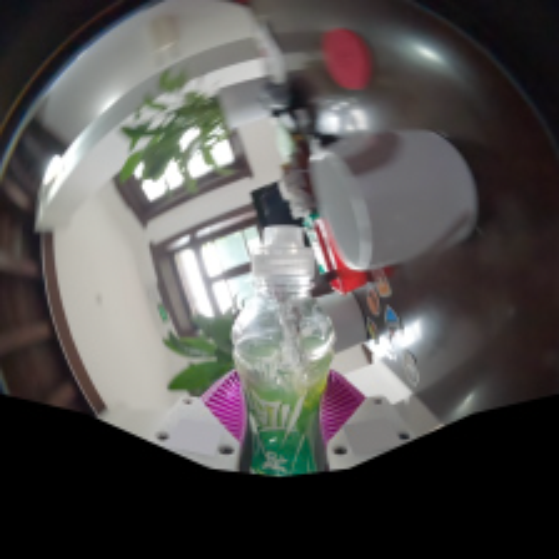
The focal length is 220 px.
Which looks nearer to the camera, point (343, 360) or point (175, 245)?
point (343, 360)

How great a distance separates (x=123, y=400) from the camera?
1.800m

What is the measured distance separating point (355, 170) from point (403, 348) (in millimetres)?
295

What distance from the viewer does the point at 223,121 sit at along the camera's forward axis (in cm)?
51.2

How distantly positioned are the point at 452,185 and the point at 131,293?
3.851m

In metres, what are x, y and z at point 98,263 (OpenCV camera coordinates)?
(-2.590, -0.213, 2.256)

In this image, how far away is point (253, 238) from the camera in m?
3.713

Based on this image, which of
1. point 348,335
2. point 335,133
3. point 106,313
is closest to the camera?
point 335,133

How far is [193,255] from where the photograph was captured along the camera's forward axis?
3674 millimetres

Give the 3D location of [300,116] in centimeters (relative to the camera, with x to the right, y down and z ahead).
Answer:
(3.9, -32.0, 34.0)

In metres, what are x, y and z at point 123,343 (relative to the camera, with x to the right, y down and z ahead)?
(-2.194, 0.904, 2.341)

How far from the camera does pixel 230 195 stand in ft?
10.834

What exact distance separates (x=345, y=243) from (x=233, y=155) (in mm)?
3532

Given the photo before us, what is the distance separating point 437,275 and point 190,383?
1.935 feet

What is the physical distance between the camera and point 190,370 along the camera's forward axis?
1.706ft

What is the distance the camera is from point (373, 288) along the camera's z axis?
36.7cm

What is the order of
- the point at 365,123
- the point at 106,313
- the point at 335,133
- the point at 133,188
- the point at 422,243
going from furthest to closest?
1. the point at 133,188
2. the point at 106,313
3. the point at 335,133
4. the point at 365,123
5. the point at 422,243

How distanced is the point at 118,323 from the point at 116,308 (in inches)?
8.73

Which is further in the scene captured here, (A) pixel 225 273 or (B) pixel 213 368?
(A) pixel 225 273

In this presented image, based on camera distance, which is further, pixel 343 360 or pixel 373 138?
pixel 343 360

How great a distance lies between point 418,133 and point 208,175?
3.696m

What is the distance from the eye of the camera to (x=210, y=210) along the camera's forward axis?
3.335m

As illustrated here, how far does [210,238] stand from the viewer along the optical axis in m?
3.610
